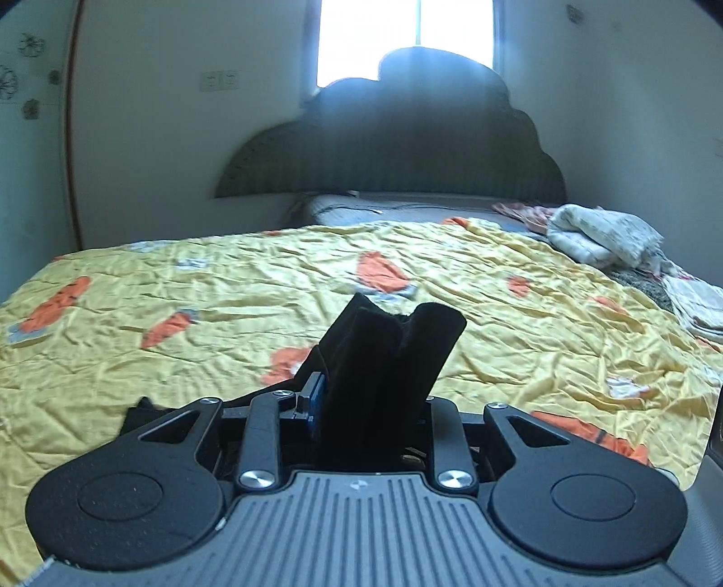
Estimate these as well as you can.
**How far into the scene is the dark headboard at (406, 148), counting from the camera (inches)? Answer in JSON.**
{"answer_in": 57.6}

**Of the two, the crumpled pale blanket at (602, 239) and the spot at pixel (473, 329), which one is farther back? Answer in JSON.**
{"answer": "crumpled pale blanket at (602, 239)"}

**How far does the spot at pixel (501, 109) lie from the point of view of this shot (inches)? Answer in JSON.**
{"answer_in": 59.2}

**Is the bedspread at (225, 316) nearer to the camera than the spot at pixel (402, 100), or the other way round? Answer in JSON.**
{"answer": "bedspread at (225, 316)"}

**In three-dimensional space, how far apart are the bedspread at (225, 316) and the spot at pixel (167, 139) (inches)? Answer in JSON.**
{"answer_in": 47.7}

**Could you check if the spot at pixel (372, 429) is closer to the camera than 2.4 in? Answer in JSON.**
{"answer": false}

